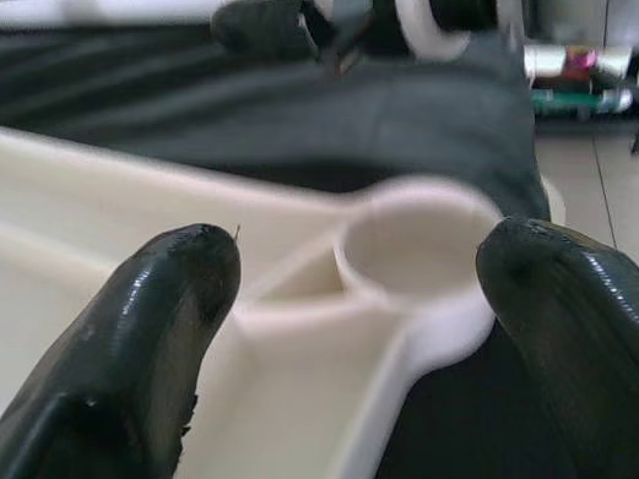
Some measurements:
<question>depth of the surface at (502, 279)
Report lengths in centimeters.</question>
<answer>about 9.4 cm</answer>
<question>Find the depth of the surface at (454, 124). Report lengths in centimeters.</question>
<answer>about 26.9 cm</answer>
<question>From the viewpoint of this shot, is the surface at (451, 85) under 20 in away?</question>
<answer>yes</answer>
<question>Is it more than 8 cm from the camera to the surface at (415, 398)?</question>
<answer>yes</answer>
